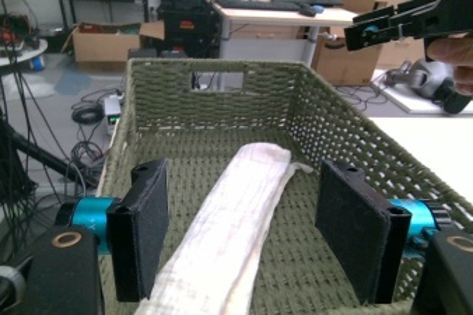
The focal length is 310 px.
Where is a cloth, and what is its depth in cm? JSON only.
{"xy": [246, 189], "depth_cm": 36.2}
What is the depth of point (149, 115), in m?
0.47
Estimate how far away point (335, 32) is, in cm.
222.9
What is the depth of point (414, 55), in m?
2.76
